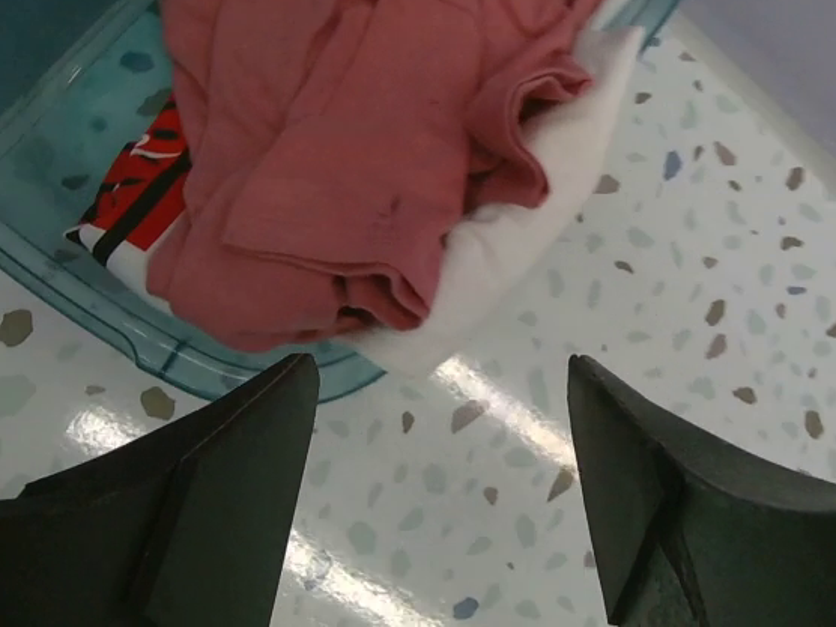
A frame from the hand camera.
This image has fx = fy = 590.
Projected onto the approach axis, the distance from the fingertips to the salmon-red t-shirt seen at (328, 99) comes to 166 mm.
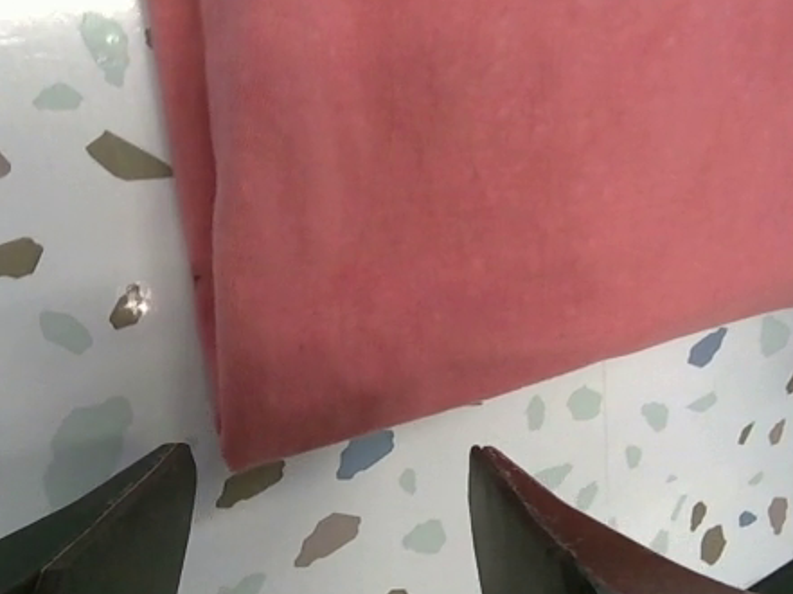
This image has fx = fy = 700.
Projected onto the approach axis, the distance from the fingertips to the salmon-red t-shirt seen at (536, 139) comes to 74 mm.
